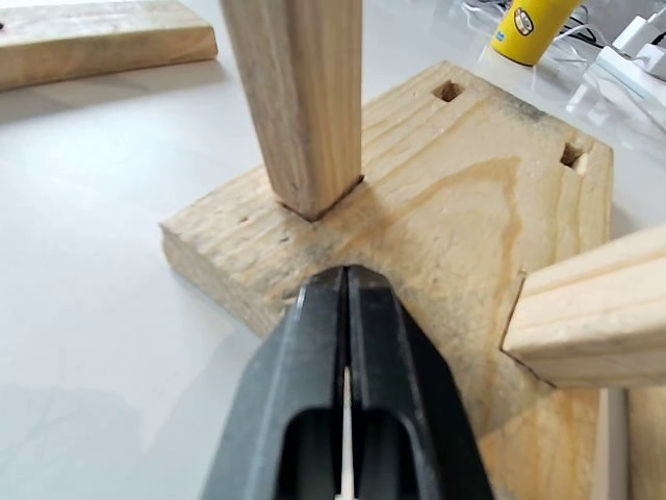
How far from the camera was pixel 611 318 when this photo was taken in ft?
0.240

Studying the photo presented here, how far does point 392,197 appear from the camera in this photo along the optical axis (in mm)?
125

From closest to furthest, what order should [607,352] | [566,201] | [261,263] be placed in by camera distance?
[607,352] < [261,263] < [566,201]

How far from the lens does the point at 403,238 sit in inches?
4.51

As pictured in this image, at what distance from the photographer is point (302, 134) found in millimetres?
87

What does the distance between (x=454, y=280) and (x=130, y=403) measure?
0.108 metres

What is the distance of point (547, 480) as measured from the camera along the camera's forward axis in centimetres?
7.9

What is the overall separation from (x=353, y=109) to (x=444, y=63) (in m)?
0.157

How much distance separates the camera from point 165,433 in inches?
3.59

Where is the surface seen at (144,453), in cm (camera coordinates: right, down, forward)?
(-5.4, 5.2, 8.8)

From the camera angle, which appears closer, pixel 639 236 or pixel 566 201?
pixel 639 236

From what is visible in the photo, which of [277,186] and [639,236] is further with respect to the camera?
[277,186]

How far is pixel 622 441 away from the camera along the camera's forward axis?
0.124 meters

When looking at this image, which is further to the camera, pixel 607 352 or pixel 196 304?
pixel 196 304

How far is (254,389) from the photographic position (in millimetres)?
60

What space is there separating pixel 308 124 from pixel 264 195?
3.8 centimetres

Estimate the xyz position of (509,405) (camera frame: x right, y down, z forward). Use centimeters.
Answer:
(4.8, 3.9, 8.8)

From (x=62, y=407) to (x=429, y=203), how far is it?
0.451 ft

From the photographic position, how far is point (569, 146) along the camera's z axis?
17.9 centimetres

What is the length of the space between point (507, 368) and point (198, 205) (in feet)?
0.367

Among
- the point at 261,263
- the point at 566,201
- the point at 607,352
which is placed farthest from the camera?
the point at 566,201

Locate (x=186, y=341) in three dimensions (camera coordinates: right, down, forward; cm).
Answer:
(-5.1, 2.6, 10.7)

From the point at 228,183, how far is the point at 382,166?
2.50 inches
